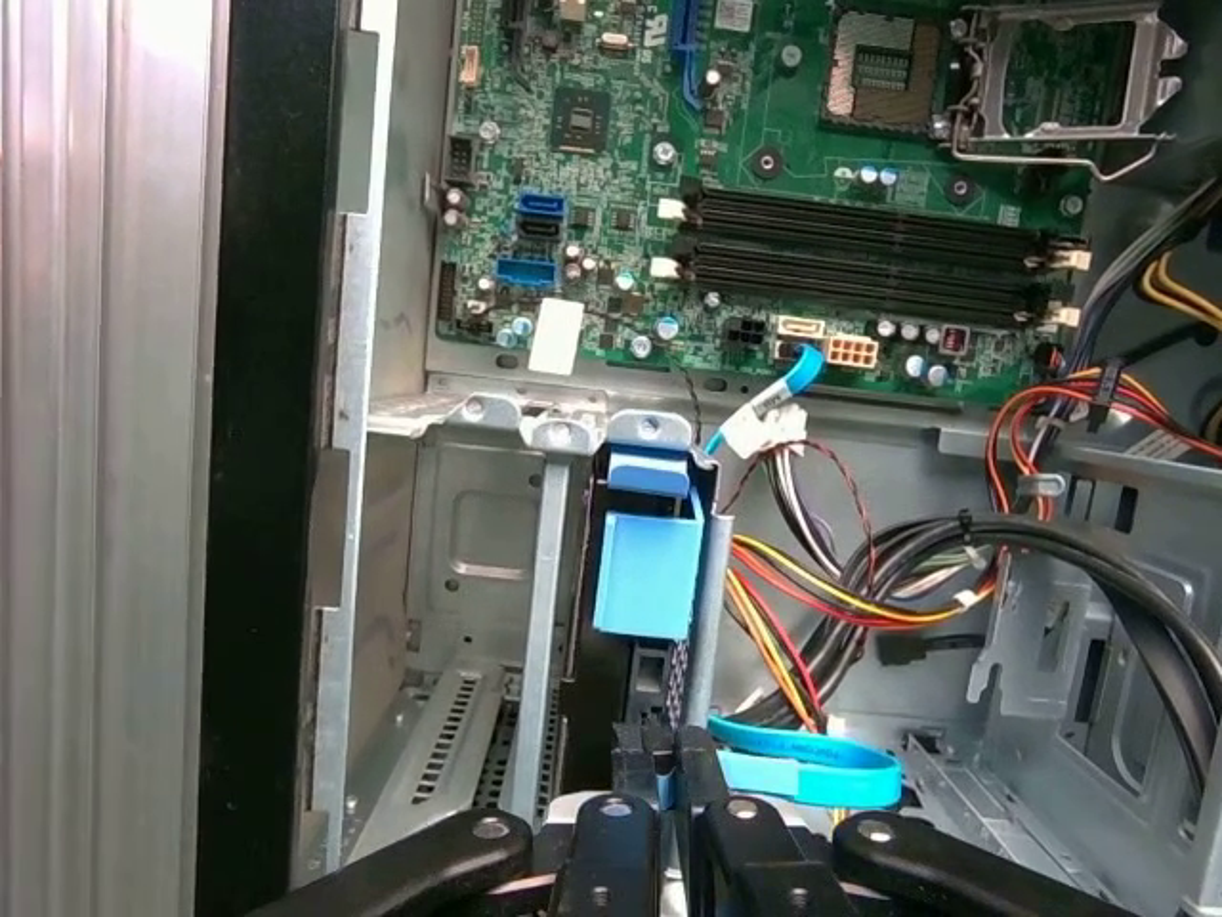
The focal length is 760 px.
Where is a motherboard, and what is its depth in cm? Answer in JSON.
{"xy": [718, 182], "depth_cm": 28.2}
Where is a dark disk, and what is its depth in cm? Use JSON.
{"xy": [766, 161], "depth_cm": 28.1}
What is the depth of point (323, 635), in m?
0.150
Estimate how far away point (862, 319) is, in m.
0.289
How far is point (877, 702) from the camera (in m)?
0.329
